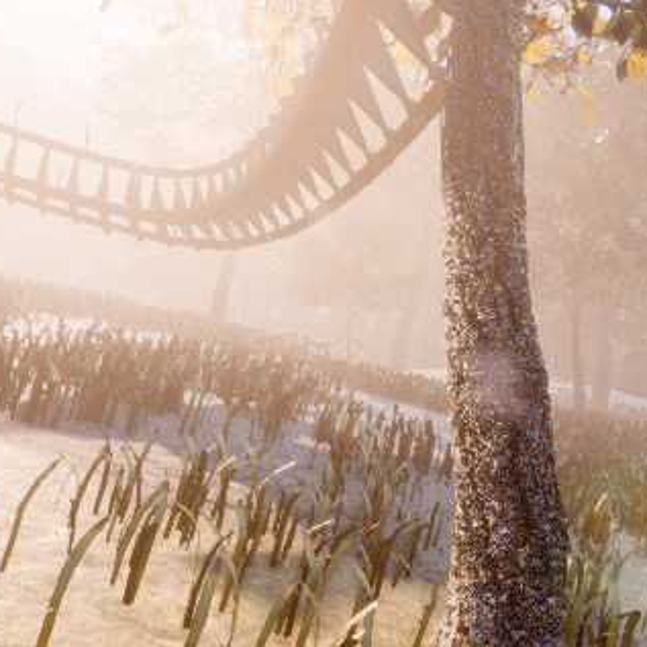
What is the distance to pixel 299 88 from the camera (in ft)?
40.3

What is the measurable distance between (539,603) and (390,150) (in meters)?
7.45

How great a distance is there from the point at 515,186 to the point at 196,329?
30.4 m

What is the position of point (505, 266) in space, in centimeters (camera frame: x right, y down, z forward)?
(121, -39, 417)

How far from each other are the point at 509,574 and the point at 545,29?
27.9ft

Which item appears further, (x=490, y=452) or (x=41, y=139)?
(x=41, y=139)

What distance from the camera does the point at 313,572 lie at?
5399 millimetres

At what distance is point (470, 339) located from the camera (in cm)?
414

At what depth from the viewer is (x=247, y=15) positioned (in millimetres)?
10737

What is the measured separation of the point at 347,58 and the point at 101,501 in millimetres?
5909

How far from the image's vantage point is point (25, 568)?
19.4 ft

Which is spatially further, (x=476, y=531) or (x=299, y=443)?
(x=299, y=443)

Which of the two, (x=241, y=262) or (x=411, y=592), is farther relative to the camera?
(x=241, y=262)

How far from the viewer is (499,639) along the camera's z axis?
3.69 m

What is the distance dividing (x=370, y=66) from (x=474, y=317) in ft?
16.4

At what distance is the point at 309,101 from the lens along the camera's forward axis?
31.1 feet

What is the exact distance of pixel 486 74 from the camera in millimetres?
4247

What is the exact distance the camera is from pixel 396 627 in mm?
6322

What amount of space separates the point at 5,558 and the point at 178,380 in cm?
798

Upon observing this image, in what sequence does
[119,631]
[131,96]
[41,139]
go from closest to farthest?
[119,631] → [41,139] → [131,96]

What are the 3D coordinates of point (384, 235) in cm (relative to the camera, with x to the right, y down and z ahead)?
(481, -672, 4851)

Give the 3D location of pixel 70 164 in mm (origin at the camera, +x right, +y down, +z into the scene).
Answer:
(-26577, -17316, 72593)

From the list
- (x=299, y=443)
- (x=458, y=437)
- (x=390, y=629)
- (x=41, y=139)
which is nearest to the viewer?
(x=458, y=437)
